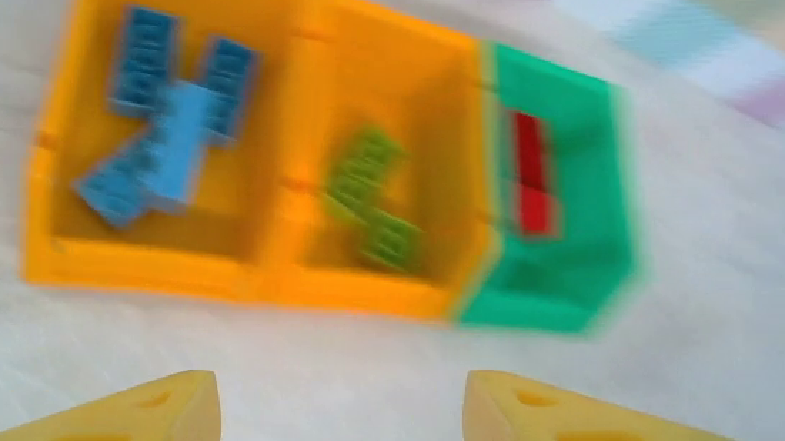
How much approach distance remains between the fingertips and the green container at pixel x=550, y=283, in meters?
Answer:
0.283 meters
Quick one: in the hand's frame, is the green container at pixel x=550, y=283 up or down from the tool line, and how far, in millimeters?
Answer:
Down 180 millimeters
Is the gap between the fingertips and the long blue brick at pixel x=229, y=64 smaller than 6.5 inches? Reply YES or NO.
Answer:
NO
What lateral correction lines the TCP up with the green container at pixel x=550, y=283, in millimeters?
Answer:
Right 163 millimeters
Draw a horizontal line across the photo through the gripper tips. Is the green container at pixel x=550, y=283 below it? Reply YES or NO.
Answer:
NO
